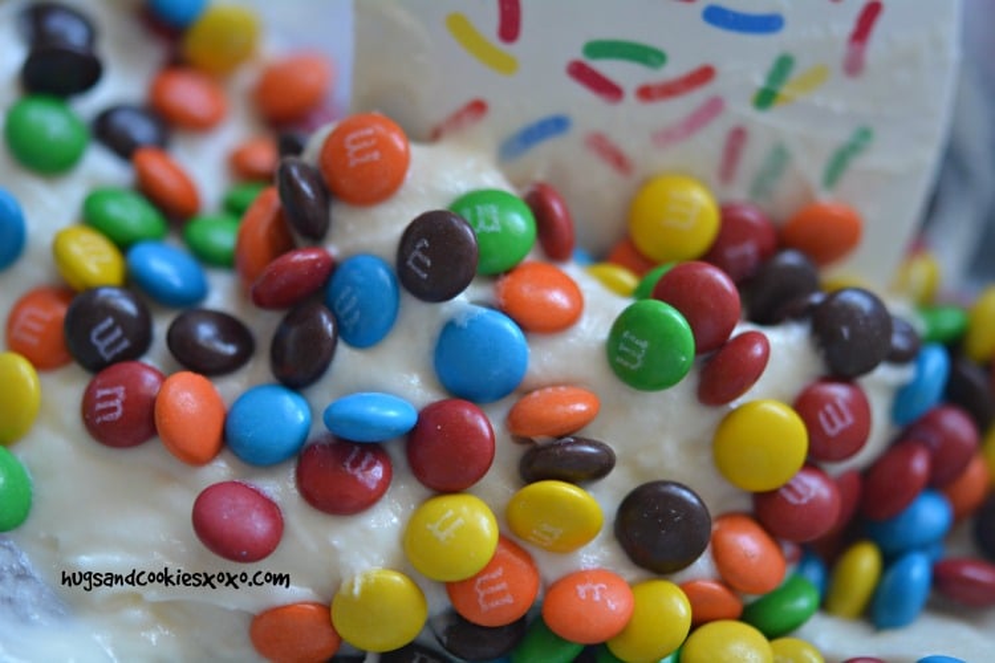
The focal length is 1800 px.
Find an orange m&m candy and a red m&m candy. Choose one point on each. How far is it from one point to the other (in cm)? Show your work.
Orange m&m candy: pixel (588, 606), depth ≈ 25.4 cm
Red m&m candy: pixel (450, 444), depth ≈ 25.5 cm
Offset in the image plane ≈ 3.0 cm
Depth offset = 25.5 - 25.4 = 0.1 cm
Distance = √(offset in the image plane² + depth offset²) = √(3.0² + 0.1²) = 3.0 cm
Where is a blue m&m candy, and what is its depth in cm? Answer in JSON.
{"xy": [480, 354], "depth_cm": 26.0}
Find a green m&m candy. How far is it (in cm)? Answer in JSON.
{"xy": [650, 345], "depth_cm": 25.8}
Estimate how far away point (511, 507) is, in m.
0.26
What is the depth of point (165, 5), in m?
0.31
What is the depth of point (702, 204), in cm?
28.8
